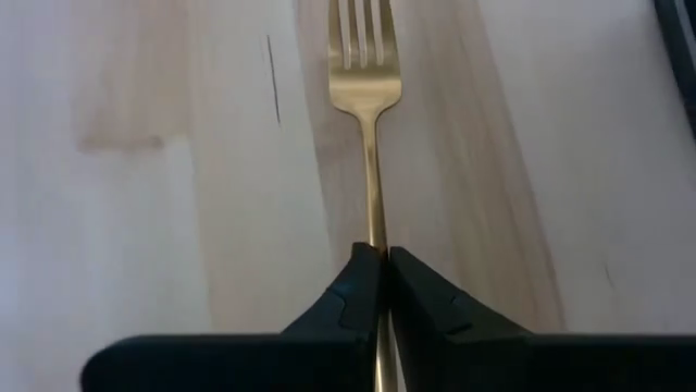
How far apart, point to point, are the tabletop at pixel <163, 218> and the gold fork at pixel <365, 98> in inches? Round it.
3 inches
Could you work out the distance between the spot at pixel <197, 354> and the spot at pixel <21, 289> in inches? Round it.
5 inches
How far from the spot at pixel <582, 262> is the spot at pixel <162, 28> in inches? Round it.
7 inches
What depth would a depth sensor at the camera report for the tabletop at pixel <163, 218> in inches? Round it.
5 inches
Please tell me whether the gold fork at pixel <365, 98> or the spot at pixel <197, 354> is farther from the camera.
the gold fork at pixel <365, 98>
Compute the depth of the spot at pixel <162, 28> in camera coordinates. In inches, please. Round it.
5 inches
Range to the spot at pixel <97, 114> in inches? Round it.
5 inches
